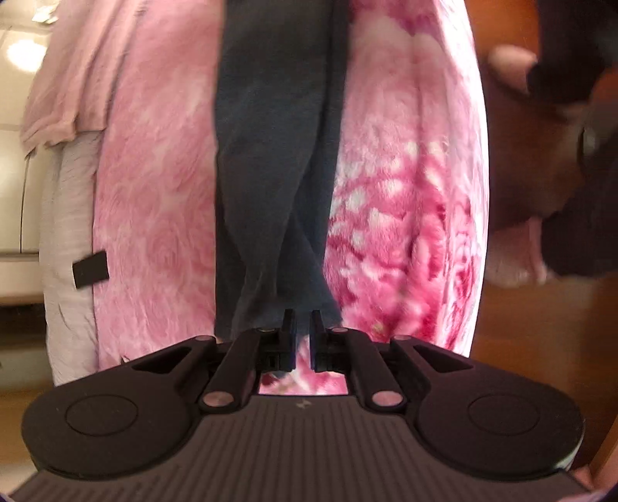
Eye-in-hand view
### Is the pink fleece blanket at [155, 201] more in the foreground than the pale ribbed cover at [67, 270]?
yes

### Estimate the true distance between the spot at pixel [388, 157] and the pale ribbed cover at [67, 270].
Around 890 mm, point to point.

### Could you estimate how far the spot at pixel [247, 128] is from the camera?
It's roughly 221 mm from the lens.

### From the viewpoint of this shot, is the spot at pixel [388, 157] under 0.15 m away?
no

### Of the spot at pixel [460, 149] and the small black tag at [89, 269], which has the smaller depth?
The spot at pixel [460, 149], by the look of it.

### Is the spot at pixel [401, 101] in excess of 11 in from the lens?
no

